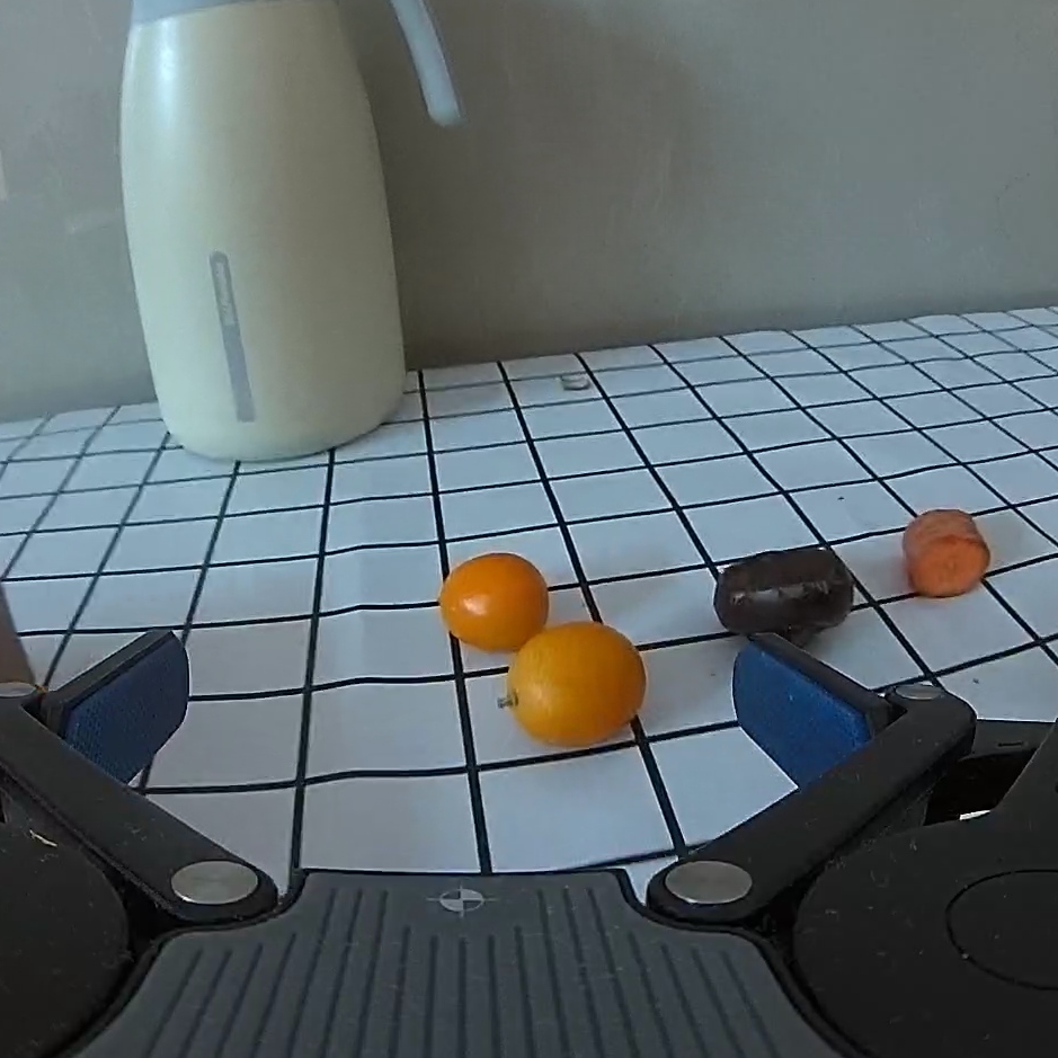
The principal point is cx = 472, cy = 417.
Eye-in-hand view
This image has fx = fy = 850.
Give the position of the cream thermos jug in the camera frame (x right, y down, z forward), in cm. (-9.4, -13.2, 34.4)
